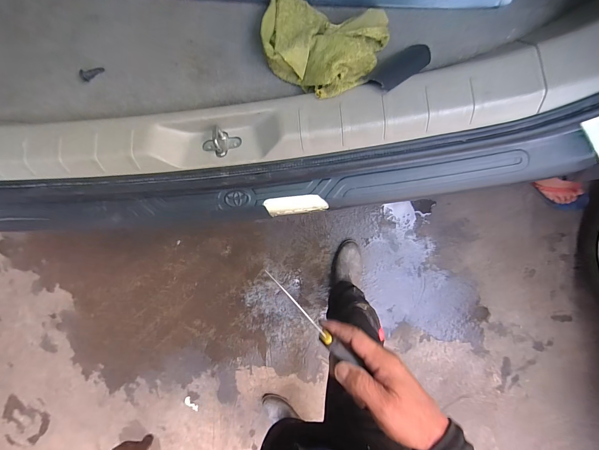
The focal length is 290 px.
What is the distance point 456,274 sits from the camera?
1.09 m

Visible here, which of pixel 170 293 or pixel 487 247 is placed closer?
pixel 487 247

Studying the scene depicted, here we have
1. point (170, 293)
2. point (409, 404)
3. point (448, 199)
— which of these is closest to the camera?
point (409, 404)

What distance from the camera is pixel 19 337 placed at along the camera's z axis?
4.129 feet

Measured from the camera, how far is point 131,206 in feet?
1.61

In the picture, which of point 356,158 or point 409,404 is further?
point 356,158

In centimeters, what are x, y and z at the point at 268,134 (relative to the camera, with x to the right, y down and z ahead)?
(-4.3, -12.6, 40.9)

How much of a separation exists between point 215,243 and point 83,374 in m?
0.81

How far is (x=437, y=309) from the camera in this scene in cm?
109.8

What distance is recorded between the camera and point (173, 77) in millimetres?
445

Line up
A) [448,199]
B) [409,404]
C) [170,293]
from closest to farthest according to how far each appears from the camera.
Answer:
[409,404] < [448,199] < [170,293]

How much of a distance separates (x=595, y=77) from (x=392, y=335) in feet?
3.22

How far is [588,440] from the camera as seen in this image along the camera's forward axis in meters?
1.13

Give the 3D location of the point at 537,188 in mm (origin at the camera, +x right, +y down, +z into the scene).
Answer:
(838, -129, 1027)

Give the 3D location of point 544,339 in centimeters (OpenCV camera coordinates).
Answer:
(91.2, 42.8, 108.5)

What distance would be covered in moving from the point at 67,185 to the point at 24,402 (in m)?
1.43

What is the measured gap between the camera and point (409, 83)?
0.38 metres

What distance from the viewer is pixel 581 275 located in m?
1.02

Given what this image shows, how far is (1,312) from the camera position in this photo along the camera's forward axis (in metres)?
1.27

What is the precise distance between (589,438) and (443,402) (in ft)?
1.95

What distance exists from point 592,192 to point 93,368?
6.562 feet

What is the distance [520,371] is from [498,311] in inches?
9.38

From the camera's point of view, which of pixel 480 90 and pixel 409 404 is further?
pixel 480 90
